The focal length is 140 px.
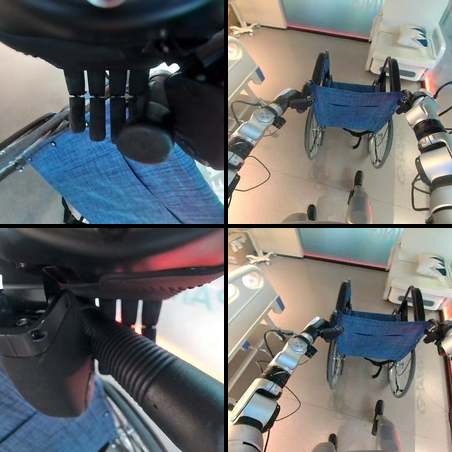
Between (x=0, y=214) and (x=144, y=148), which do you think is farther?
(x=0, y=214)

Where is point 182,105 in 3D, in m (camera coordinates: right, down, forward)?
(0.032, -0.003, 0.064)

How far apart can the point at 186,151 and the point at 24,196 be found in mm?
697

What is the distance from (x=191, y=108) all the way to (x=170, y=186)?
1.044 feet

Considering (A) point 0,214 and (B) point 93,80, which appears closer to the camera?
(B) point 93,80

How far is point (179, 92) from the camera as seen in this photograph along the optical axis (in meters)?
0.063

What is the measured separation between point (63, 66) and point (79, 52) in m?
0.016

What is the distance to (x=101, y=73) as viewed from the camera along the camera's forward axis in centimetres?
10.2

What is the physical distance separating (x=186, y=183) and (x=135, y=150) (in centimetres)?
29.4

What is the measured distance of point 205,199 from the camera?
295 millimetres

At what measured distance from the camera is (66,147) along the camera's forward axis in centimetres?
35.5

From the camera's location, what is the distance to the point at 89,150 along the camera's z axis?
343 millimetres

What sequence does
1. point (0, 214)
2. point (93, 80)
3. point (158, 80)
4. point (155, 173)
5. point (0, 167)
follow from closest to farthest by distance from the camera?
point (158, 80) < point (93, 80) < point (0, 167) < point (155, 173) < point (0, 214)

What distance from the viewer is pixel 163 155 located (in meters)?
0.064

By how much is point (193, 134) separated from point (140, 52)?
0.043m

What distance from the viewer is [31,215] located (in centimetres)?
53.8

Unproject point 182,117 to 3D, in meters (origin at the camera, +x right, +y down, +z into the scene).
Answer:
(0.033, 0.003, 0.066)

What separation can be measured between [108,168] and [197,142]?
32.3 centimetres

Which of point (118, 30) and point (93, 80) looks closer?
point (118, 30)

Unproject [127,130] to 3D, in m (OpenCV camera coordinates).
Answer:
(0.007, 0.009, 0.066)

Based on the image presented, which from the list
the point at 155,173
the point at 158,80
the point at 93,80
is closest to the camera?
the point at 158,80

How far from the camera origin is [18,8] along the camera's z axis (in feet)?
0.147

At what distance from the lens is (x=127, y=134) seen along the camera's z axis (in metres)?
0.066
